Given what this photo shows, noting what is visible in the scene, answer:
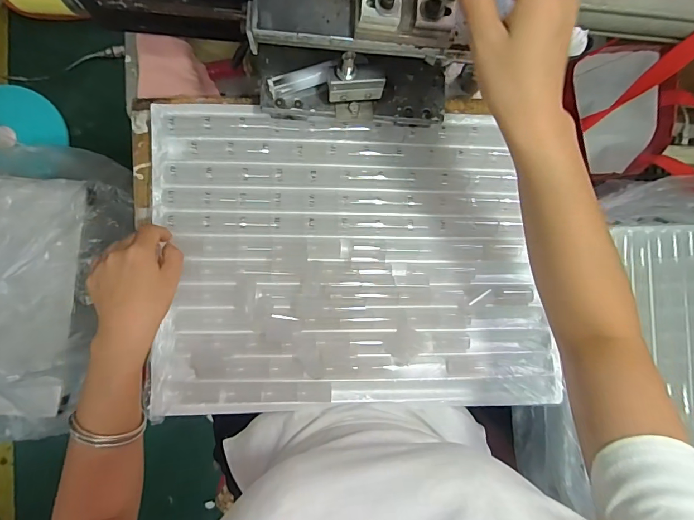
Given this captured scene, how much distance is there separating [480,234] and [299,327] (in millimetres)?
236

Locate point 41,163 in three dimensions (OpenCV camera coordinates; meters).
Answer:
(-0.631, -0.199, 0.822)

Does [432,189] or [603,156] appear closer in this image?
[432,189]

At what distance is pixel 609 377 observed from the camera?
28.3cm

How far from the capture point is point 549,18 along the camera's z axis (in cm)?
23.8

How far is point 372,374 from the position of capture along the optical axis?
45.0cm

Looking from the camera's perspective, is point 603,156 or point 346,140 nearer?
point 346,140

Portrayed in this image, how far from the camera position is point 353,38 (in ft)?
1.061

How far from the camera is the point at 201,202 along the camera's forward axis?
0.435 meters

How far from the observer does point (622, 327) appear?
11.46 inches

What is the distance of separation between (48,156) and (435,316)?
34.54 inches

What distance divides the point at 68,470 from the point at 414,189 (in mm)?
424

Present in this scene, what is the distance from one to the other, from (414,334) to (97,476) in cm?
32.9

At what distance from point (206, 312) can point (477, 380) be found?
31.8 centimetres

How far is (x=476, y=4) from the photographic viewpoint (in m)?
0.252

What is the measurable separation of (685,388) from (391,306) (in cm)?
51.4

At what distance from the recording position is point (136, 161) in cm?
44.3

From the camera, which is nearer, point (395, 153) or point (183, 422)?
point (395, 153)

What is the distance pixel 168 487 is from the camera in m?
1.032

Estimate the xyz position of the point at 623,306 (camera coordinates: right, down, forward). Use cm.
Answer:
(20.5, 3.4, 29.8)

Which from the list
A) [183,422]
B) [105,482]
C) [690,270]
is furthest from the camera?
[183,422]

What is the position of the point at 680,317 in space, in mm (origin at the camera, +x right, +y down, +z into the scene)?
(501, 88, 607)

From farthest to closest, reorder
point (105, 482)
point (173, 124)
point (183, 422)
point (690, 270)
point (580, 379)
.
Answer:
point (183, 422) → point (690, 270) → point (173, 124) → point (105, 482) → point (580, 379)
